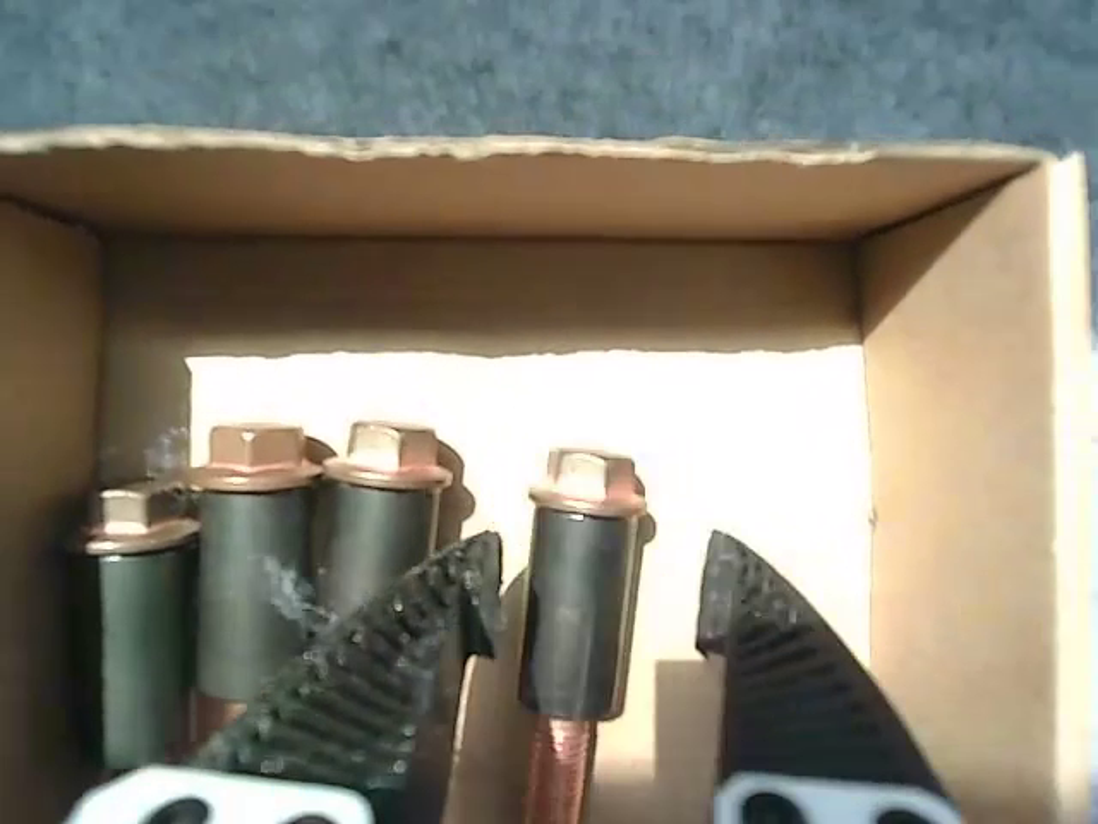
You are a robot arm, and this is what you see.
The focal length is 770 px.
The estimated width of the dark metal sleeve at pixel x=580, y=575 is 17 mm.
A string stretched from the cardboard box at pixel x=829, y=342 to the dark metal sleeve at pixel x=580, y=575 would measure 66 mm.
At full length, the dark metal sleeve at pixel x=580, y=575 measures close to 31 mm.
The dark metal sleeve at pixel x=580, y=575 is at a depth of 119 mm.
